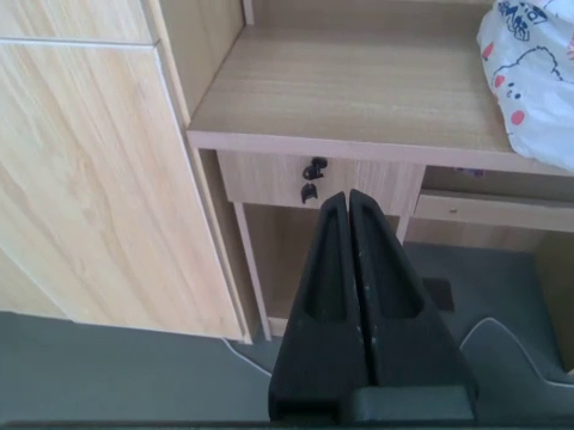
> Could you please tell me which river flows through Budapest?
The Danube
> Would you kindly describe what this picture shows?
A dark gripper points towards a light wooden desk with a drawer and open spaces beneath it, with a pale wooden panel on the left, a patterned white bag on the desktop at the upper right, and a cable on the grey floor.
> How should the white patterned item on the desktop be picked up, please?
Pinch a loose fold of it gently and lift slowly, so that it doesn't tear and anything inside doesn't spill.
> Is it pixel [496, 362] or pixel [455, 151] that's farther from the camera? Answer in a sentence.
Of pixel [496, 362] and pixel [455, 151], the more distant from the viewpoint is pixel [496, 362].
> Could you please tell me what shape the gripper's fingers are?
They are long and wedge-like, tapering towards narrow tips.
